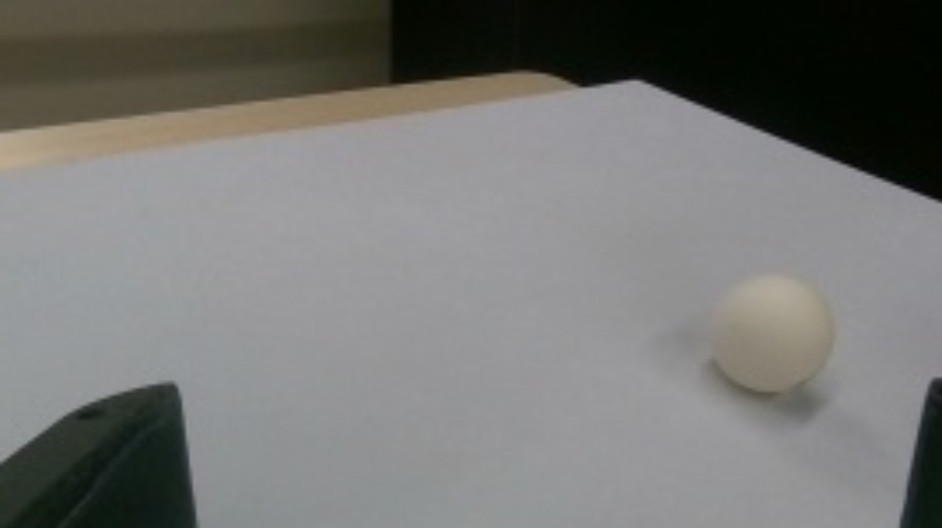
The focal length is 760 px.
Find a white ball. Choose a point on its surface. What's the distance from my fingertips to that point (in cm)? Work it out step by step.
Where the fingertips would meet: at (534, 414), depth: about 11.4 cm
White ball: at (775, 319), depth: about 24.1 cm
Ahead = object depth - fingertip depth = 24.1 - 11.4 = 12.7 cm
Right of the fingertips: about 8.8 cm
Down from the fingertips: about -2.2 cm
Distance = sqrt(ahead^2 + right^2 + down^2) = sqrt(12.7^2 + 8.8^2 + (-2.2)^2) = 15.6 cm
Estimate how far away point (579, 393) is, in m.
0.252
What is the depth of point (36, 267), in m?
0.270
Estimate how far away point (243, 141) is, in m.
0.378
